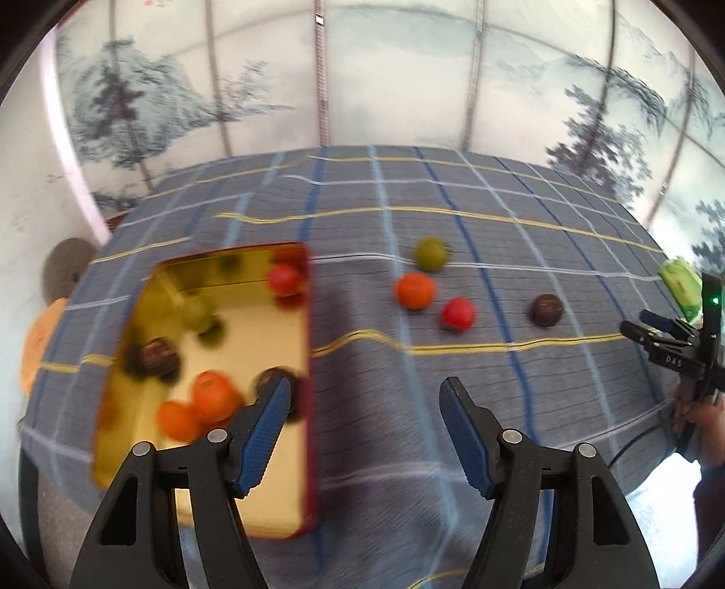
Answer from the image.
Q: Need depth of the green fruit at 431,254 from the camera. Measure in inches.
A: 10.9 in.
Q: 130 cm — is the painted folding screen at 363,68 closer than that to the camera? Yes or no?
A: Yes.
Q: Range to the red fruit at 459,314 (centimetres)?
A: 23.0 cm.
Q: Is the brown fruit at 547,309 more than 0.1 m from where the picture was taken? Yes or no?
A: Yes.
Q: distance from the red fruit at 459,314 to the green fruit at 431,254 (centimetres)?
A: 7.6 cm.
